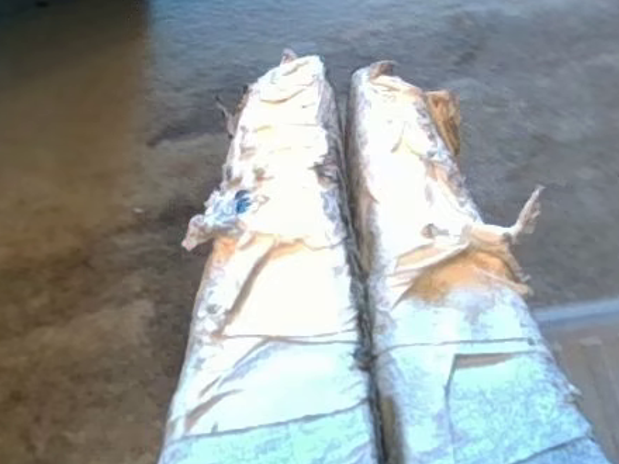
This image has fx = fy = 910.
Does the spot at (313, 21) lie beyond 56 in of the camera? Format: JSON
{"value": false}

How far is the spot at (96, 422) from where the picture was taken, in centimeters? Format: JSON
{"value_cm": 73.2}

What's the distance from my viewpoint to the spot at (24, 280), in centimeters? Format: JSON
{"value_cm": 79.3}

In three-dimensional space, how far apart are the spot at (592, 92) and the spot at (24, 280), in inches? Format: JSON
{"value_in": 22.3}

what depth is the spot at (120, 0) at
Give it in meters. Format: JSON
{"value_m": 0.953}

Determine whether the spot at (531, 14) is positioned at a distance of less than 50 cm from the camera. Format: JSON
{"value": false}

